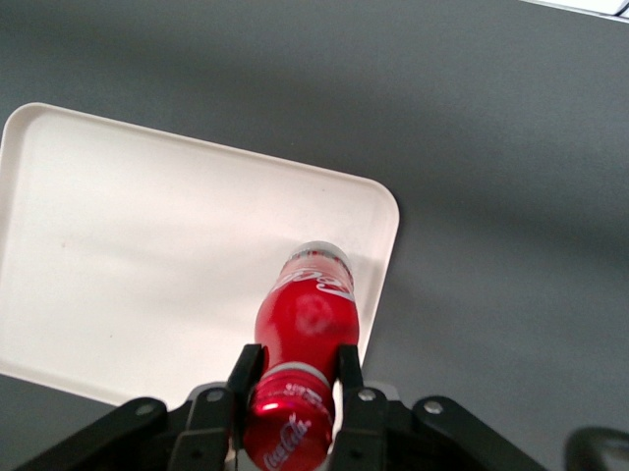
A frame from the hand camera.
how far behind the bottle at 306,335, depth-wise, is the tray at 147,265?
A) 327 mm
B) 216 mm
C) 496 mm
B
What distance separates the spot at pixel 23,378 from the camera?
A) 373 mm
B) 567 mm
A
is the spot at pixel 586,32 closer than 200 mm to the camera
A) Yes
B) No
B
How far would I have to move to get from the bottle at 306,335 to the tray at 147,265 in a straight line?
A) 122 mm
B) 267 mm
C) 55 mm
B
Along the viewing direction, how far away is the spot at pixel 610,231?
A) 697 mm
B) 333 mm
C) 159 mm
B
